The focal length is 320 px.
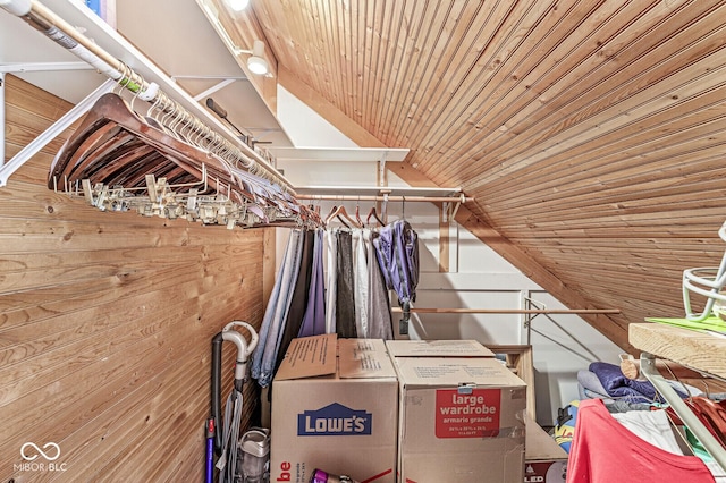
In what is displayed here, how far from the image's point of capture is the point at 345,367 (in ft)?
4.49

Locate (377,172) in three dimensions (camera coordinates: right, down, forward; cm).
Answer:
(11, -53, 246)

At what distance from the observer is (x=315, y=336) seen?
1.71 m

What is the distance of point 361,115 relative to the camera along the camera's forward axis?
226cm

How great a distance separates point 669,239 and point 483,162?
81cm

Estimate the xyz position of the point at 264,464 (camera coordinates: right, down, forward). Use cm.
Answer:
(-42, 94, 135)

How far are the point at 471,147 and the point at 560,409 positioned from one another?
2.08 meters

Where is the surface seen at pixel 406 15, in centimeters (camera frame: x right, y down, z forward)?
(15, -75, 106)

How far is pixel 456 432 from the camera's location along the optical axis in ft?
4.07

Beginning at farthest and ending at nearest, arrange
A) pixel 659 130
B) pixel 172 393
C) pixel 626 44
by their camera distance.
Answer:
pixel 172 393 → pixel 659 130 → pixel 626 44

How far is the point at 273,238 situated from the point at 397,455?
1.59 m

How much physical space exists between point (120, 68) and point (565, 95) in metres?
1.11

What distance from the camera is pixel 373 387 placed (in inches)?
49.9

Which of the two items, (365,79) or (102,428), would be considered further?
(365,79)

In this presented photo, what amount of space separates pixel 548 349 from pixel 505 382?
1.55 m

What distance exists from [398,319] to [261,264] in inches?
41.7

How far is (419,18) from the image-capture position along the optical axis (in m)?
1.04

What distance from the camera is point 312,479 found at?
46.8 inches

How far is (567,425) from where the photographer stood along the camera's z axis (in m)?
2.16

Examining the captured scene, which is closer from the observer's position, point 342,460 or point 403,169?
point 342,460

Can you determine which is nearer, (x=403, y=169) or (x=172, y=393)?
(x=172, y=393)

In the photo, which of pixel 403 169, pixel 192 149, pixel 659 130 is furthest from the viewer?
pixel 403 169

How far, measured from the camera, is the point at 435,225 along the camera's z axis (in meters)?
2.48
